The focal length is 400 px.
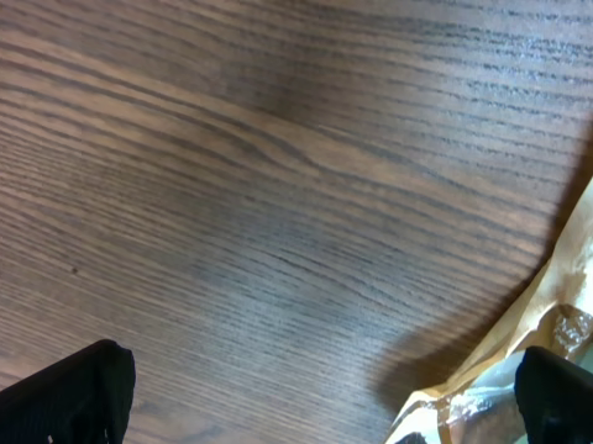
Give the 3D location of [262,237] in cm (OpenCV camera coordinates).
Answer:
(-1.4, 0.6, 16.9)

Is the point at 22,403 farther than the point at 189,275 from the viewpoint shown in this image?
No

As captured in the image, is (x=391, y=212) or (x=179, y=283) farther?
(x=179, y=283)

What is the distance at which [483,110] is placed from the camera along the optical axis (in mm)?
136

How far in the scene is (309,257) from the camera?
0.552ft

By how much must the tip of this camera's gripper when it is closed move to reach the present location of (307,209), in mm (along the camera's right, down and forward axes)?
(0, -39, 66)

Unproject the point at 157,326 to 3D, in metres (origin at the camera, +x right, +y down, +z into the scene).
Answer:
(-0.066, 0.050, 0.196)

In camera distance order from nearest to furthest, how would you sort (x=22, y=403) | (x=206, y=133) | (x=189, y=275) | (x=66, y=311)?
1. (x=22, y=403)
2. (x=206, y=133)
3. (x=189, y=275)
4. (x=66, y=311)

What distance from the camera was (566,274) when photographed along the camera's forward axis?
140 millimetres

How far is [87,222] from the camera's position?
183 mm

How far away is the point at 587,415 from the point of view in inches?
2.69

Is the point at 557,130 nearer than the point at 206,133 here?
Yes

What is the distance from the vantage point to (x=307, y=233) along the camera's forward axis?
0.165m

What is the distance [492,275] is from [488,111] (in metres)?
0.064

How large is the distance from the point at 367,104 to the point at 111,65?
9.8 centimetres

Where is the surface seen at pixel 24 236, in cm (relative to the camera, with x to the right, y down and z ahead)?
(-12.6, 0.7, 19.2)

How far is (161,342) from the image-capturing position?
19.9 centimetres

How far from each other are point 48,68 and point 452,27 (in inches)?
5.96

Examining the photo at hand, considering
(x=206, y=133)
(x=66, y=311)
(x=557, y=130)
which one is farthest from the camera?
(x=66, y=311)

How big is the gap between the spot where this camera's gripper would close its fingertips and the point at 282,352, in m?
0.097

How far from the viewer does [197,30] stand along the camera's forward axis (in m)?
0.145

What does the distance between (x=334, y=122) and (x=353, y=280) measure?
65mm

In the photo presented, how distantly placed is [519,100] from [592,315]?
0.078 meters

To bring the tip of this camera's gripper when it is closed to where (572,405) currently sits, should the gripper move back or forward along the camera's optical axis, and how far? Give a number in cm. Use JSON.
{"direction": "back", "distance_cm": 2.3}

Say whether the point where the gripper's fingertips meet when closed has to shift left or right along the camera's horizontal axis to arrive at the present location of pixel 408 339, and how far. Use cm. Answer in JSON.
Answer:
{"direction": "right", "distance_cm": 4.4}

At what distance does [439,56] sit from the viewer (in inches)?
5.24

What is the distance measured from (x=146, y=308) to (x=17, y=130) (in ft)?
0.308
